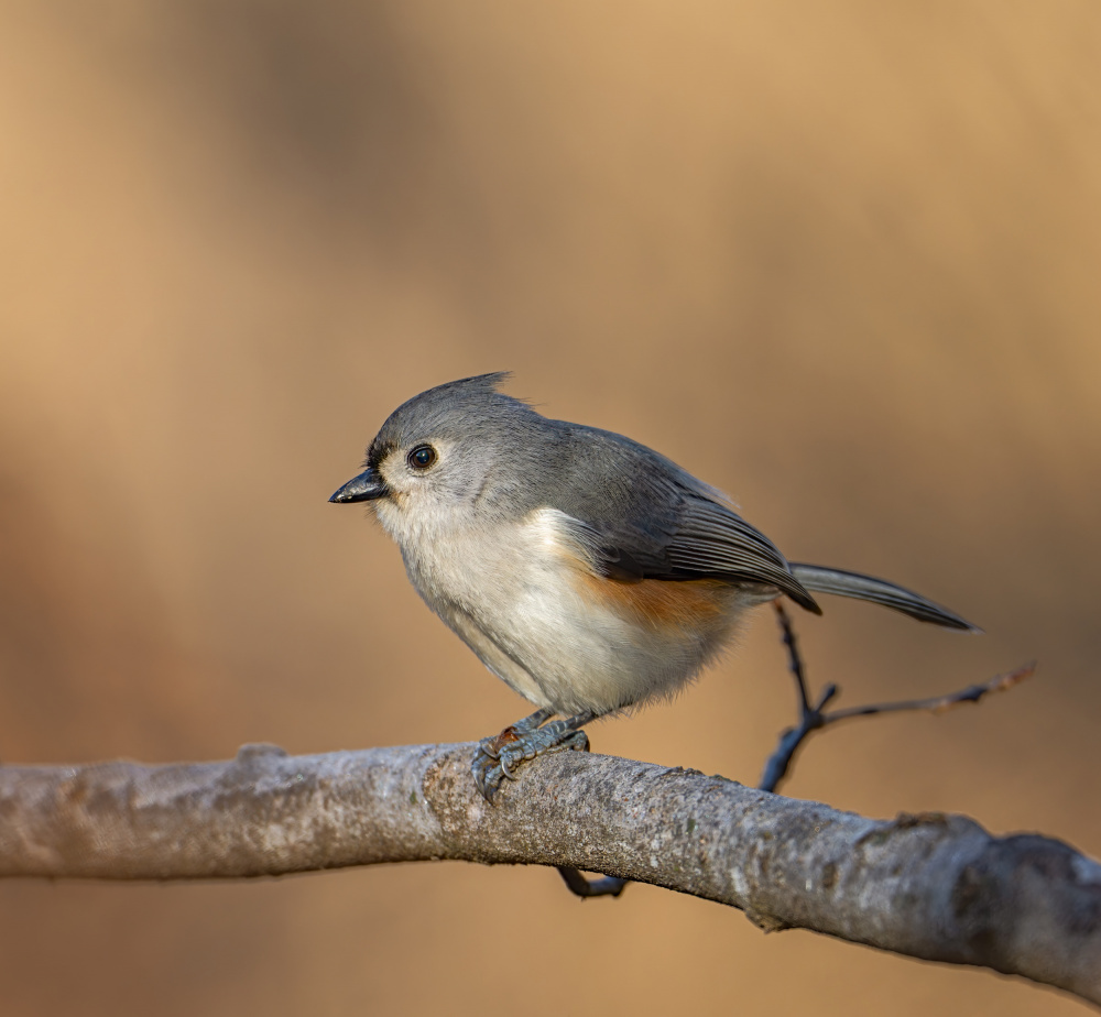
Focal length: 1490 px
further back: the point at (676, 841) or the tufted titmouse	the tufted titmouse
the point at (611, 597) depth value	283 mm
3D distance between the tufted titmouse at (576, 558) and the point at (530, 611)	14 mm
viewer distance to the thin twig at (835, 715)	274 mm
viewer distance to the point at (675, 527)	306 mm
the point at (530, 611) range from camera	277 mm
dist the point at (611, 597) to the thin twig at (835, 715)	47 mm
